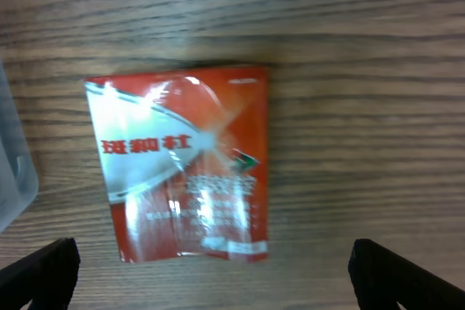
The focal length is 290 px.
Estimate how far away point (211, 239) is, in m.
0.13
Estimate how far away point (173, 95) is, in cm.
10.7
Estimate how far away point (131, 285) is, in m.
0.18
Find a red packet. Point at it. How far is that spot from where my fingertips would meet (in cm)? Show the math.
Where the fingertips would meet: pixel (209, 255), depth ≈ 9.5 cm
Red packet: pixel (180, 120), depth ≈ 11.0 cm
Forward = object depth - fingertip depth = 11.0 - 9.5 = 1.5 cm
Right of the fingertips ≈ -1.1 cm
Down from the fingertips ≈ -4.6 cm
Distance = √(forward² + right² + down²) = √(1.5² + (-1.1)² + (-4.6)²) = 5.0 cm
